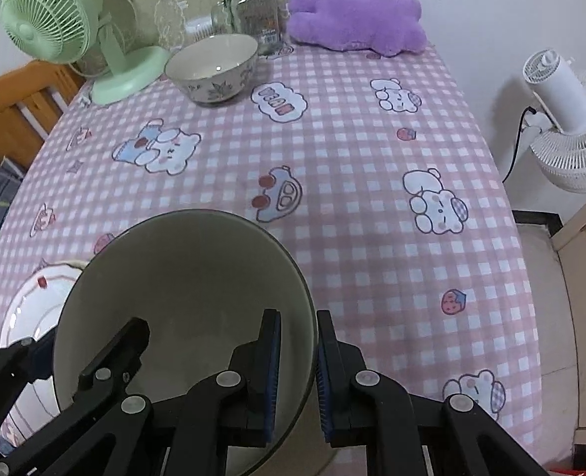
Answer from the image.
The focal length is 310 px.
In this photo, of pixel (x=77, y=129) and pixel (x=455, y=273), the more distant one is pixel (x=77, y=129).
Pixel (x=285, y=79) lies at a distance from pixel (x=77, y=129) of about 14.3 in.
Pixel (x=285, y=79) lies at roughly 15.7 in from the camera.
Comparing pixel (x=388, y=13) with pixel (x=510, y=367), the nearer to the camera is pixel (x=510, y=367).
Pixel (x=503, y=51) lies at roughly 17.6 in from the camera.
Measured from the camera, pixel (x=79, y=162) is 14.4 in away.
A straight line from pixel (x=388, y=13) to pixel (x=455, y=273) would be 15.7 in long.
